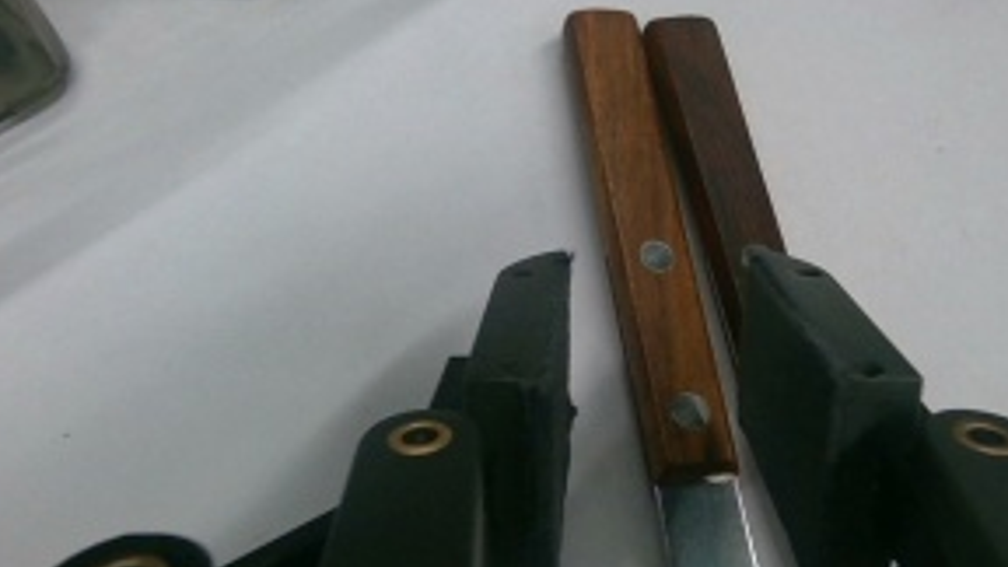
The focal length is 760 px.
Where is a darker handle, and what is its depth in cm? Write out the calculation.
Location: (712, 110)
Endpoints: (684, 180), (758, 157)
Span in the image = √((758 - 684)² + (180 - 157)²) = 77 px
True span ≈ 1.5 cm
Distance = focal length · true span / span in the image = 760 · 1.5 / 77 = 14.8 cm
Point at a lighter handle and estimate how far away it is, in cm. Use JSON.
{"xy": [642, 197], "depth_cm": 13.6}
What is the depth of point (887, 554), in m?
0.076
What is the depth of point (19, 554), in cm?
10.4
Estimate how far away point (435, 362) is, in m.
0.127
